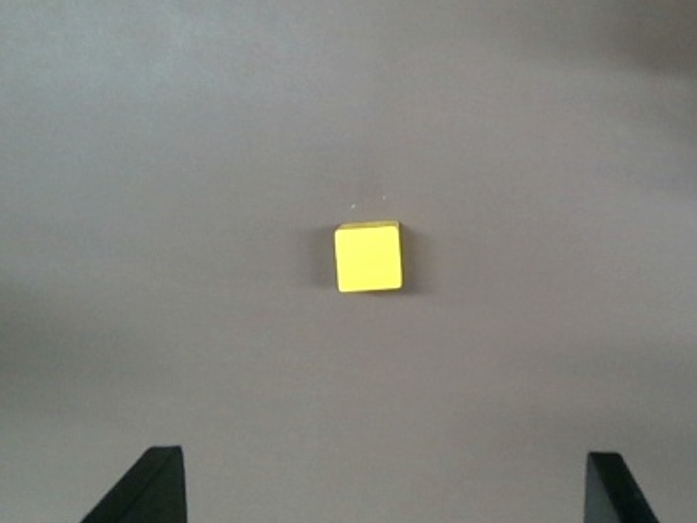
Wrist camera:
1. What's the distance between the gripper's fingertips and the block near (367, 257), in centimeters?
My estimate: 37.5cm.
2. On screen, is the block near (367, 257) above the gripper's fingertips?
Yes.
